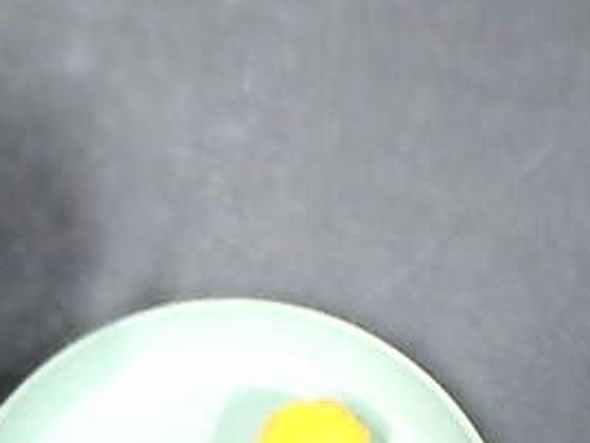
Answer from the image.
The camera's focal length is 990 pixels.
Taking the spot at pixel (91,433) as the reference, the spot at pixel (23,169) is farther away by 3.4 inches.
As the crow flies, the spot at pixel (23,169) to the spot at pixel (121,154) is 1.8 inches.
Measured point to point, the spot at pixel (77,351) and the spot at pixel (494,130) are 8.7 inches apart.
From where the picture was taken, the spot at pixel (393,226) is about 17.3 inches away.
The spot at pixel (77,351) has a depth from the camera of 14.6 inches.
